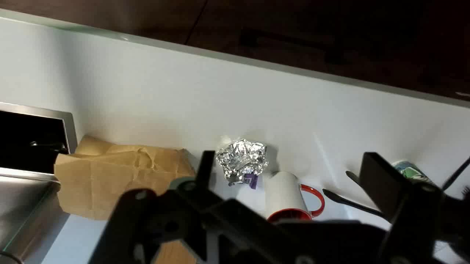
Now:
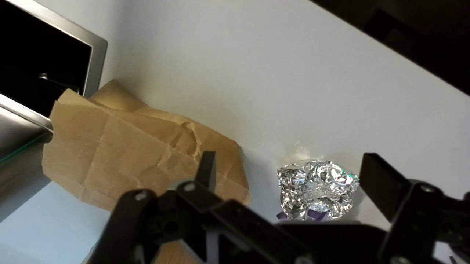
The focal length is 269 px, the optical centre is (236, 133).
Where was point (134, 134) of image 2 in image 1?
[110, 167]
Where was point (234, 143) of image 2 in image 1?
[174, 151]
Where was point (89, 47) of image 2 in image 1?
[61, 120]
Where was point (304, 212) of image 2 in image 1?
[241, 176]
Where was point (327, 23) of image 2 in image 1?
[200, 62]
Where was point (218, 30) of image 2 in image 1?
[138, 85]
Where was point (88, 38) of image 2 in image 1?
[57, 115]
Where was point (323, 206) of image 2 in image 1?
[249, 168]
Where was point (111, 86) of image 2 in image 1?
[85, 139]
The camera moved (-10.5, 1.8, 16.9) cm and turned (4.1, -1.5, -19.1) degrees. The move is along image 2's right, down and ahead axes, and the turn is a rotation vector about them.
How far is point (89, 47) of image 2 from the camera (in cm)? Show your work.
In image 1: (61, 120)
Lens distortion: small
Corrected for the turn = (61, 120) rotated by (-4.1, 1.5, 19.1) degrees = (82, 85)
Shift in y = 85 − 47 = 38 px
Pixels from centre = 85 − 133 = -48 px
Depth = (focal length × move down − pixels from centre × move ahead) ÷ shift = (269 × 1.8 − (-48) × 16.9) ÷ 38 = (484.2 − (-811.2)) ÷ 38 = 1295.4 ÷ 38 = 34.1 cm
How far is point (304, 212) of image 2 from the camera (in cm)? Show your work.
In image 1: (241, 176)
Lens distortion: small
Corrected for the turn = (241, 176) rotated by (-4.1, 1.5, 19.1) degrees = (230, 196)
Shift in x = 230 − 304 = -74 px
Pixels from centre = 230 − 236 = -6 px
Depth = (focal length × move right − pixels from centre × move ahead) ÷ shift = (269 × (-10.5) − (-6) × 16.9) ÷ (-74) = (-2824.5 − (-101.4)) ÷ (-74) = -2723.1 ÷ (-74) = 36.8 cm
